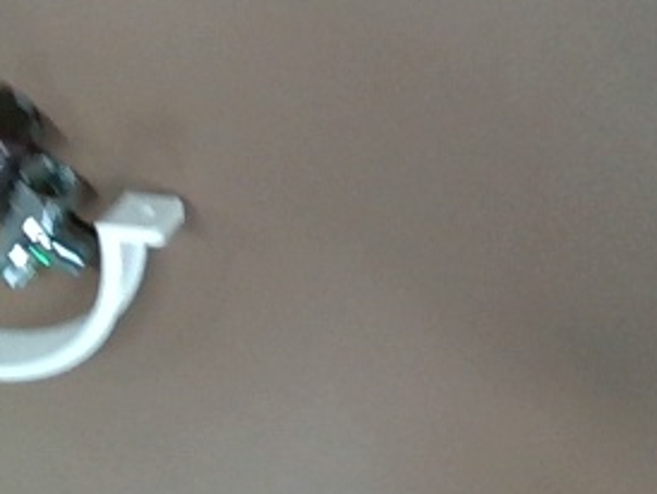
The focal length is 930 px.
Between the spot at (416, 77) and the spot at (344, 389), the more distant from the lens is the spot at (344, 389).
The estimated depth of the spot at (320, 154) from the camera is 34.6 centimetres.
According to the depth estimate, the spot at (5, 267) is 38.5 centimetres from the camera.
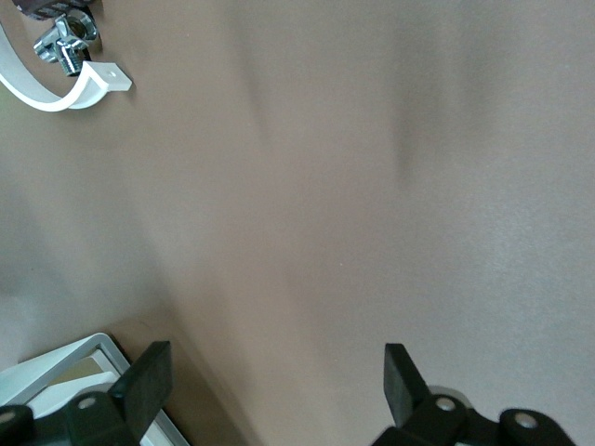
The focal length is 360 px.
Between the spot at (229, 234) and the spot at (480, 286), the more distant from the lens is the spot at (229, 234).
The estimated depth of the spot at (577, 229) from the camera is 19.4 centimetres.
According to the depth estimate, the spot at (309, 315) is 30.3 centimetres from the camera.
